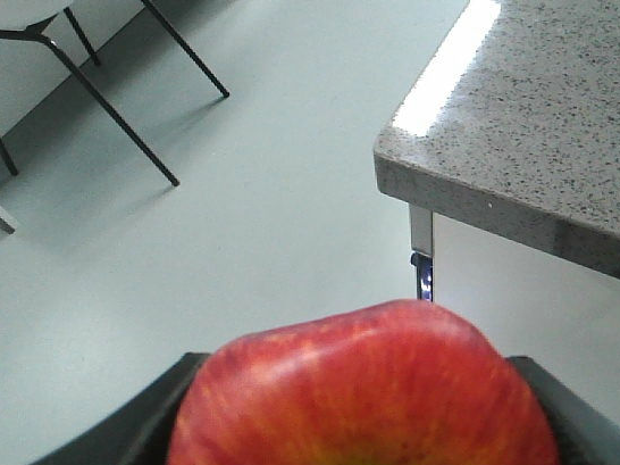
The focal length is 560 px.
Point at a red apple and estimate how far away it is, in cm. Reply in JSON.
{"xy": [362, 438], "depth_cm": 8.5}
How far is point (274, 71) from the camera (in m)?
1.735
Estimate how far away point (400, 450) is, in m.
0.085
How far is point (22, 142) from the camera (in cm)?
168.0
